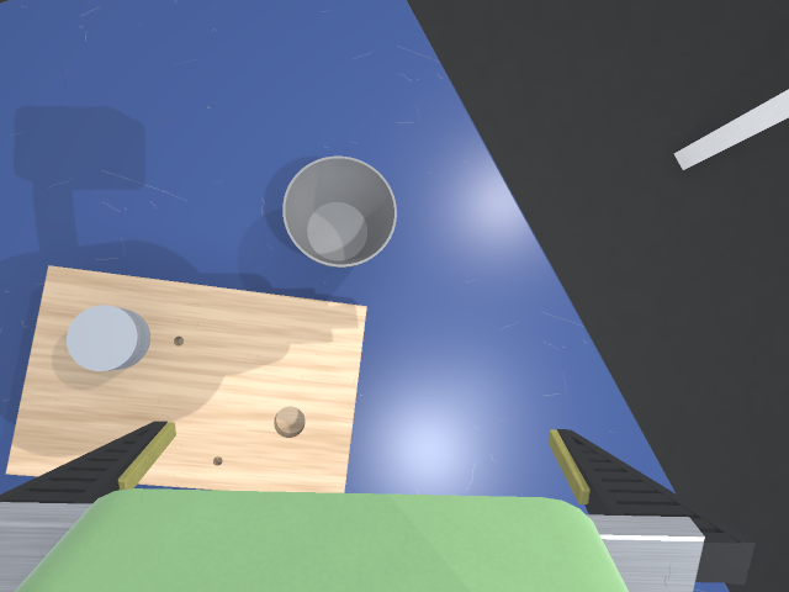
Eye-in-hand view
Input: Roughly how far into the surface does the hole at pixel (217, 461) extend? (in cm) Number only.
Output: 0.9
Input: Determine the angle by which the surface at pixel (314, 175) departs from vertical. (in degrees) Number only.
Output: 10
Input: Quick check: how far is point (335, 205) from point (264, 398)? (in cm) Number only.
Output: 13.6
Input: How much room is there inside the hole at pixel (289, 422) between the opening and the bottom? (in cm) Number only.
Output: 1.7
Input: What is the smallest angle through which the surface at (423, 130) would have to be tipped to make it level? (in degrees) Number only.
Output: 0
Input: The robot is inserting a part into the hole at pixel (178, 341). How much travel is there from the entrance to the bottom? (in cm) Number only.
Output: 1.1
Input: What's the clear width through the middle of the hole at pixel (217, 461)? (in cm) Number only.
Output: 0.5
